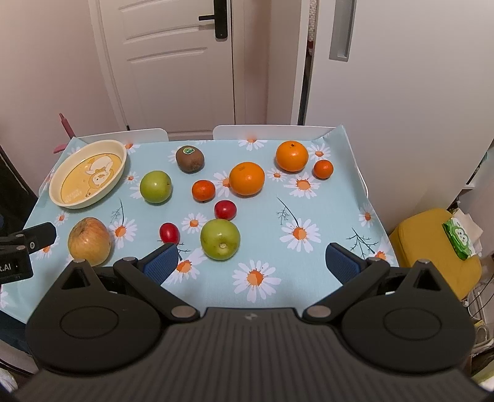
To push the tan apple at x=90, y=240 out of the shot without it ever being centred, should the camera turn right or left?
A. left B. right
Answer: B. right
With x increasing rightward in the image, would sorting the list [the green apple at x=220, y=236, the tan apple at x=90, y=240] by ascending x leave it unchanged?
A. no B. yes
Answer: A. no
